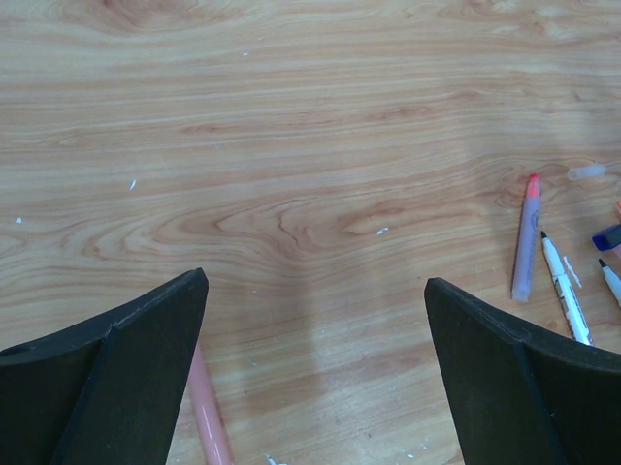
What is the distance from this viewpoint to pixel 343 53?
0.972 ft

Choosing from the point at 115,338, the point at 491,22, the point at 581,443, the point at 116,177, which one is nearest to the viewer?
the point at 581,443

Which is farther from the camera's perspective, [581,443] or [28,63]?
[28,63]

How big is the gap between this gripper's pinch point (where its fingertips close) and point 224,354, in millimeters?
103

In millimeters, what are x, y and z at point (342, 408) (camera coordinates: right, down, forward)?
(15, 104, 228)

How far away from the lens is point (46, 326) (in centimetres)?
20.6

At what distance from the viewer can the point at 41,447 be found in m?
0.07

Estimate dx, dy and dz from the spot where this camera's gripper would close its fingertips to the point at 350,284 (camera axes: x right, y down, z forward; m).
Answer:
(0.023, 0.013, 0.099)

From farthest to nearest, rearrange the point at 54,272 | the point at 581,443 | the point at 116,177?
the point at 116,177
the point at 54,272
the point at 581,443

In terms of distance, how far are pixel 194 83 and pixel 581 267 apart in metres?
0.32

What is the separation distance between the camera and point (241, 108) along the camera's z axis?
265 mm

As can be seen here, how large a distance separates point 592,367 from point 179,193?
22.7 centimetres

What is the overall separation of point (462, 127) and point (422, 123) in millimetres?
35

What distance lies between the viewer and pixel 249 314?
0.23 meters

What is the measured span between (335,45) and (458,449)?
0.30 metres

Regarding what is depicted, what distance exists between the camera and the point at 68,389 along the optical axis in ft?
0.23

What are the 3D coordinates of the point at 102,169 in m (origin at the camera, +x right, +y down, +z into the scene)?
(-0.134, -0.042, 0.234)

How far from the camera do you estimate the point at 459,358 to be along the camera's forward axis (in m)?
0.11

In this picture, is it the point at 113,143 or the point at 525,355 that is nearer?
the point at 525,355

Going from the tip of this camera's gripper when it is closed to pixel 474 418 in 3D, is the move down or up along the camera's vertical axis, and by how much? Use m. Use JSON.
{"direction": "down", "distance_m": 0.030}

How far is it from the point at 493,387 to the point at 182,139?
0.754 ft

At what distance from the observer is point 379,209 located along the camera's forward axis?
0.877ft

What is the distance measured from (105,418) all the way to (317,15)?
1.020 ft

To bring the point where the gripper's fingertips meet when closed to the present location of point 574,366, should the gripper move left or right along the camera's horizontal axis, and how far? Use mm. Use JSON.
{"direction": "right", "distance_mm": 45}

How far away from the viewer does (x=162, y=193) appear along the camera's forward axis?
23.8 cm

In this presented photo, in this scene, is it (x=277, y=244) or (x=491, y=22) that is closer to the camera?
(x=277, y=244)

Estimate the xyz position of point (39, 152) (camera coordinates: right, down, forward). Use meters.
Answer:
(-0.169, -0.051, 0.229)
